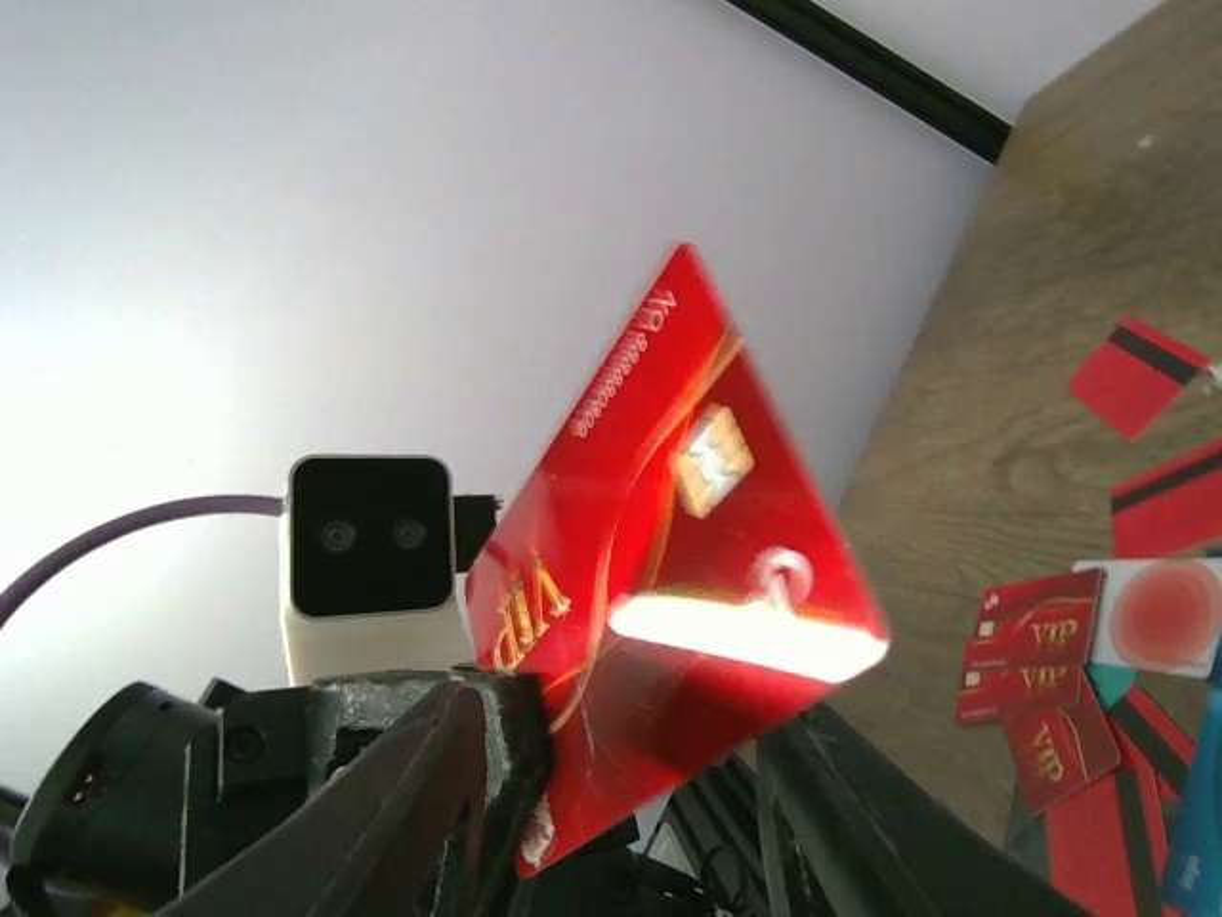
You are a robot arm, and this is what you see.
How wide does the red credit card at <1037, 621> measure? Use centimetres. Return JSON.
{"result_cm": 4.7}

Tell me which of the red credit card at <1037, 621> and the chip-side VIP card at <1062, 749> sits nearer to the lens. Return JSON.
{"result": "chip-side VIP card"}

